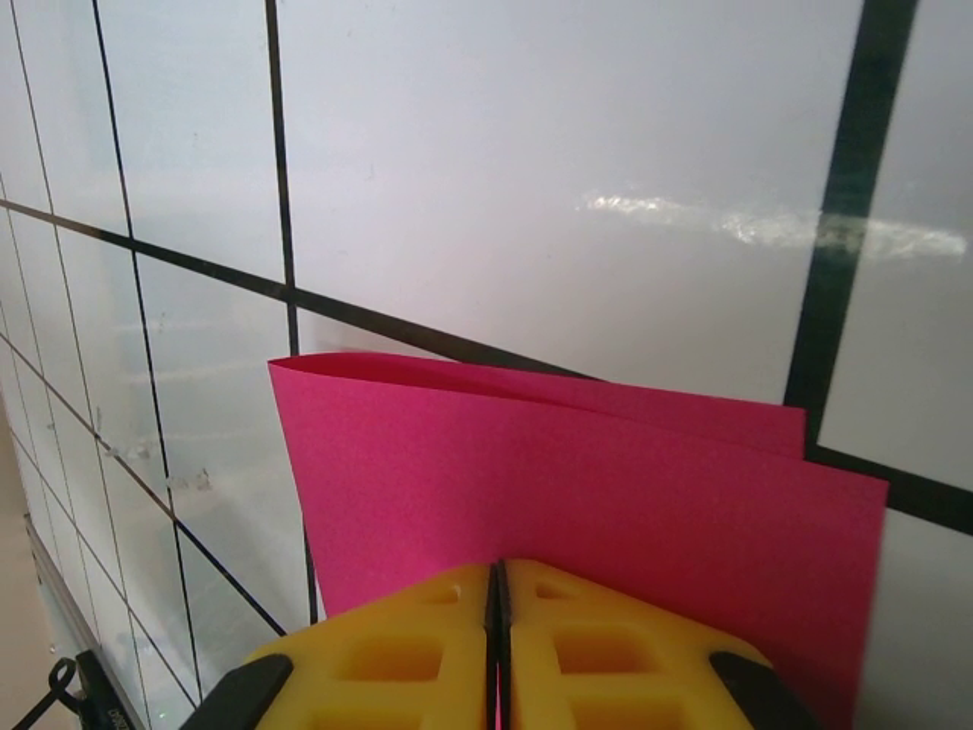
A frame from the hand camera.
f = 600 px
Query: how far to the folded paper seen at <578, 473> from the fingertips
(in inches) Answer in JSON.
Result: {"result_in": 1.1}
